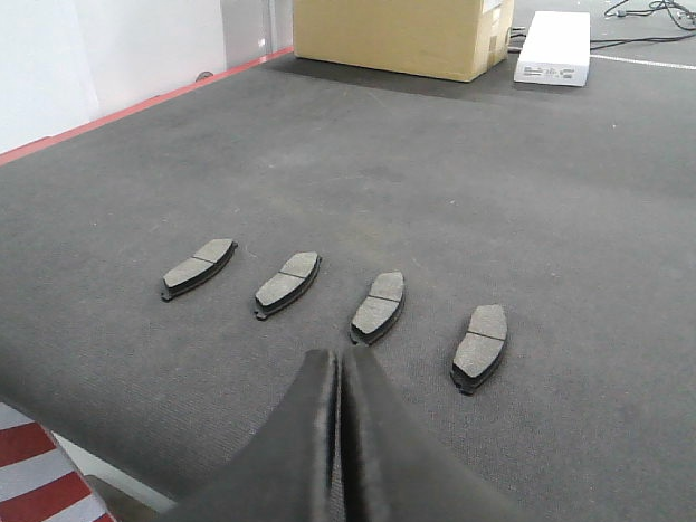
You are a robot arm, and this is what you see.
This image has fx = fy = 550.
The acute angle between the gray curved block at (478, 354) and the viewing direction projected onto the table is 25 deg.
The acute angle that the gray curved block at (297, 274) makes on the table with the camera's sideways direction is 64 deg.
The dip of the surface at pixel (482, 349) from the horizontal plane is 2 deg.
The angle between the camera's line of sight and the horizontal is 34 deg.
